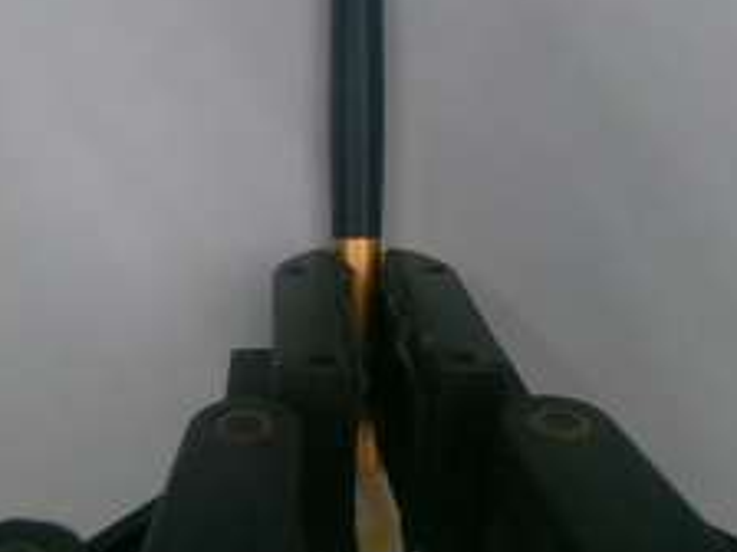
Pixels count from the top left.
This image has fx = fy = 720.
Q: the depth at pixel (57, 517)?
A: approximately 0.109 meters
Q: Guess how far pixel (215, 1) is from the lens.
A: approximately 0.107 meters
Q: Estimate how far from the lens pixel (87, 225) is.
A: approximately 0.107 meters
Q: Please tell me the depth of pixel (304, 192) as seen from the camera.
A: approximately 0.110 meters
Q: Pixel (8, 80) is how far from the camera?
A: approximately 0.105 meters
